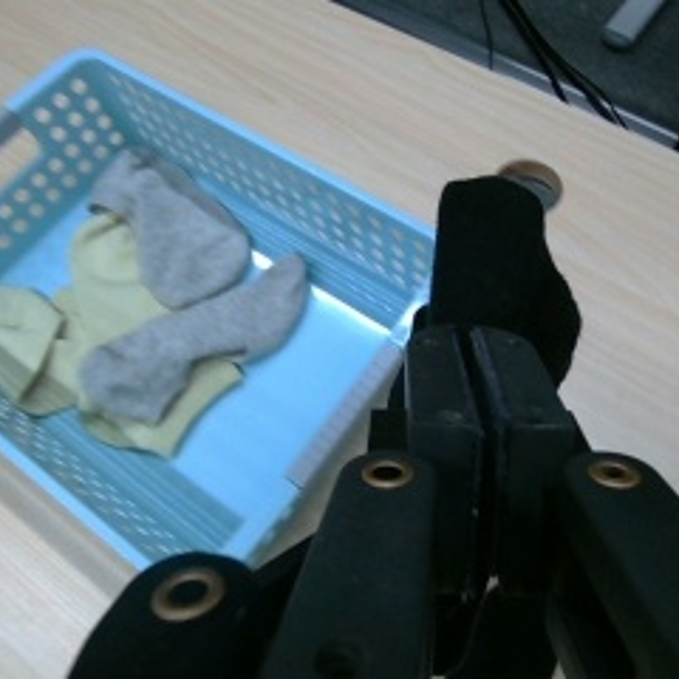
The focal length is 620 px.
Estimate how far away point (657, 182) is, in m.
0.43
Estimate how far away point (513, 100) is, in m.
0.47
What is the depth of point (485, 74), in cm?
47.9
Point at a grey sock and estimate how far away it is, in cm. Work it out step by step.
Location: (236, 323)
Edges: (93, 402), (306, 290)
Span in the image = √((306 - 93)² + (402 - 290)²) = 241 px
Actual span ≈ 14.1 cm
Depth = focal length · actual span / span in the image = 620 · 14.1 / 241 = 36.3 cm
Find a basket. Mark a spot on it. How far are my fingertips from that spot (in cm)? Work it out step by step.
Where the fingertips would meet: at (457, 374), depth ≈ 11.2 cm
Basket: at (207, 502), depth ≈ 35.1 cm
Ahead = object depth - fingertip depth = 35.1 - 11.2 = 23.9 cm
Right of the fingertips ≈ -12.4 cm
Down from the fingertips ≈ 8.7 cm
Straight-line distance = √(ahead² + right² + down²) = √(23.9² + (-12.4)² + 8.7²) = 28.3 cm
